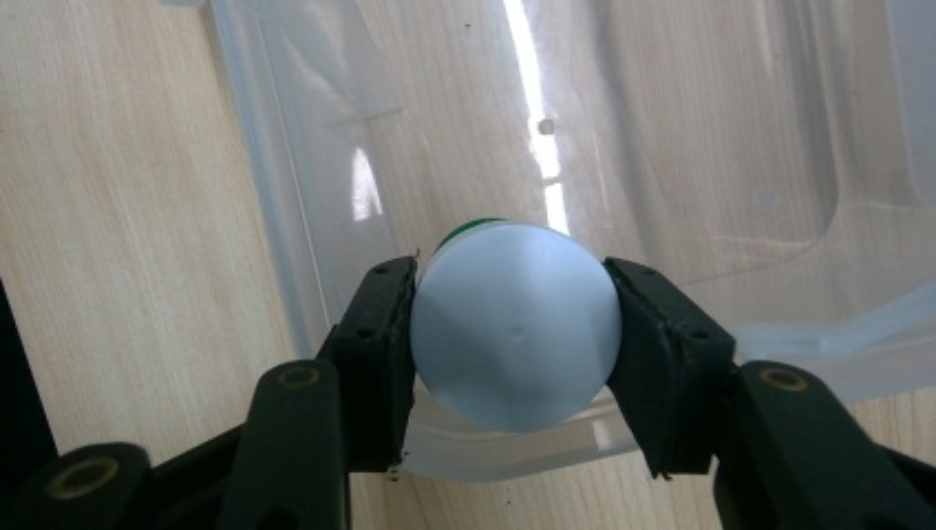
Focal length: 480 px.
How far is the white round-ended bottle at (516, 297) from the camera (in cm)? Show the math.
Actual size ~ 3.8 cm
Edge pixels: (516, 221), (516, 431)
Apparent size = 431 - 221 = 210 px
Distance = focal length * actual size / apparent size = 480 * 3.8 / 210 = 8.7 cm
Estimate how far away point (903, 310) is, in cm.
19.2
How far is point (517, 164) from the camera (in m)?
0.186
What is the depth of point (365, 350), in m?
0.072
